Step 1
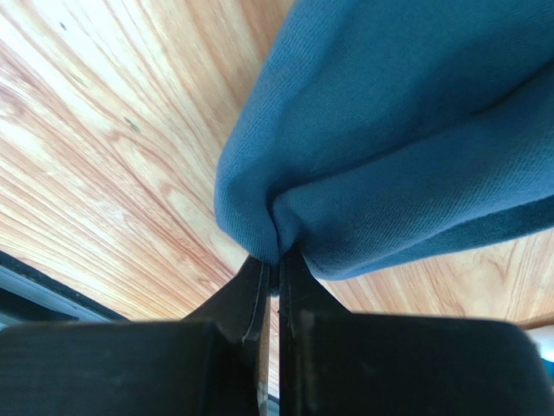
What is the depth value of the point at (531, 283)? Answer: about 20.4 cm
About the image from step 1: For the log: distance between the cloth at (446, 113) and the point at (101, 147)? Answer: about 10.2 cm
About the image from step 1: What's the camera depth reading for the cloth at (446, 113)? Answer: about 11.1 cm
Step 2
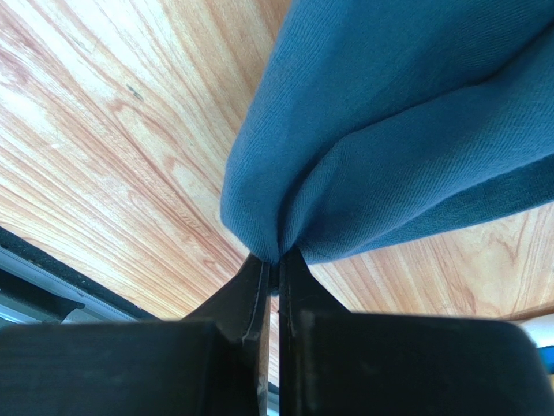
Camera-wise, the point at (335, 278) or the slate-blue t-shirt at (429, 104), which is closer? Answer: the slate-blue t-shirt at (429, 104)
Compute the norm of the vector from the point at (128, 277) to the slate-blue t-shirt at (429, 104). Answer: about 14.4 cm
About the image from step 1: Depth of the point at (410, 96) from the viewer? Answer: about 10.5 cm
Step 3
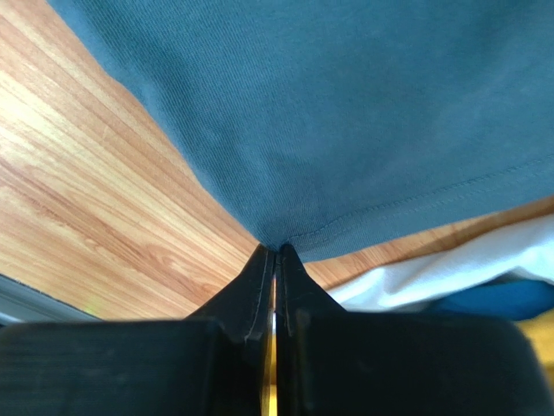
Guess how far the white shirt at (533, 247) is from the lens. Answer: about 13.7 cm
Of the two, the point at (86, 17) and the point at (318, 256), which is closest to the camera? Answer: the point at (86, 17)
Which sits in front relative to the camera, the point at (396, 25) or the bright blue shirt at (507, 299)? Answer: the point at (396, 25)
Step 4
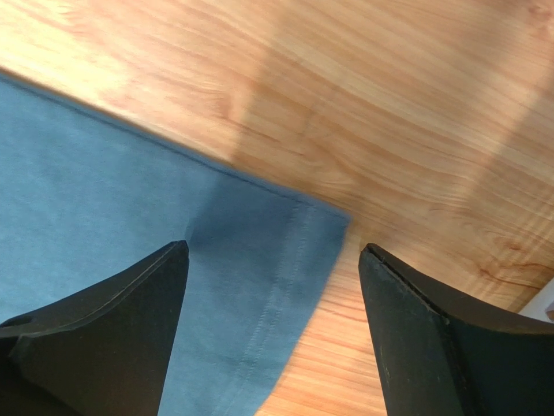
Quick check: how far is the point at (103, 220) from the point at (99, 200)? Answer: about 1.0 cm
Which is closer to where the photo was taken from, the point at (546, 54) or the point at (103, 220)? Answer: the point at (546, 54)
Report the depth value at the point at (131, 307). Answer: about 9.3 cm
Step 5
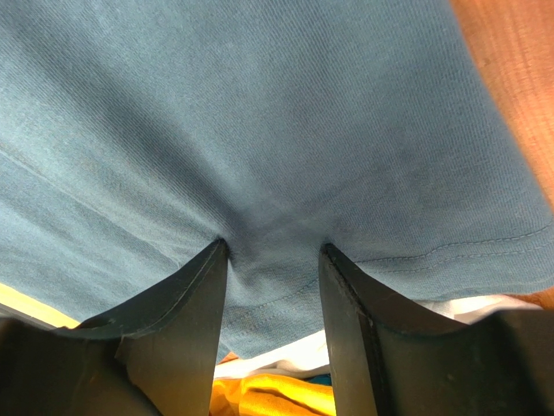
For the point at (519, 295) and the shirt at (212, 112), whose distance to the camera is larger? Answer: the point at (519, 295)
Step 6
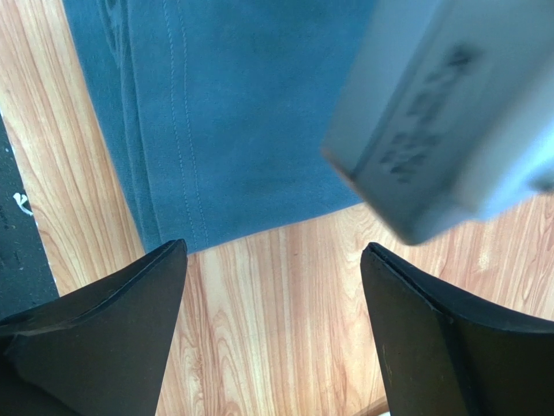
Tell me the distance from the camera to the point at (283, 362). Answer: about 25.2 cm
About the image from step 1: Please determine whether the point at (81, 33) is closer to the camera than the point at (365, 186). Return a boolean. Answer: true
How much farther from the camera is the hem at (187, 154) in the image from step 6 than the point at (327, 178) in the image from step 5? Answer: 5.3 cm
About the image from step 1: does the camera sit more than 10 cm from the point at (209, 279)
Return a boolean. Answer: true
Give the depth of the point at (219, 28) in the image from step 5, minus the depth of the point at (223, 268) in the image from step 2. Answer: -8.2 cm
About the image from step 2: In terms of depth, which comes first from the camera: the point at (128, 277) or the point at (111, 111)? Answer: the point at (111, 111)
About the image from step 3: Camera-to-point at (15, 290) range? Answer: about 20.2 cm
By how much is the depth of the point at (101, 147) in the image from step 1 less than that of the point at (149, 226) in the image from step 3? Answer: 4.5 cm
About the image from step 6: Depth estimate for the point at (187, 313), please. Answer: about 20.9 cm
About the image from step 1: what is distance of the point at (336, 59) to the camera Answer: about 9.4 cm
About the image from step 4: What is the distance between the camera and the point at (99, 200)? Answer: about 15.1 cm
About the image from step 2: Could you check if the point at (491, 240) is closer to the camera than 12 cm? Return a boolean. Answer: false
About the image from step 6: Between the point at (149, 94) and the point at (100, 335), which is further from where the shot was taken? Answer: the point at (149, 94)
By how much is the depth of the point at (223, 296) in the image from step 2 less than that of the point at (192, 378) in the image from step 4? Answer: 11.0 cm
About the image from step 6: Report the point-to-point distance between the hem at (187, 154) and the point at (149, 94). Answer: about 3.1 cm
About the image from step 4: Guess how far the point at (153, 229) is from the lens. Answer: about 15.6 cm
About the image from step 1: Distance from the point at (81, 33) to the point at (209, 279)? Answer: about 11.3 cm
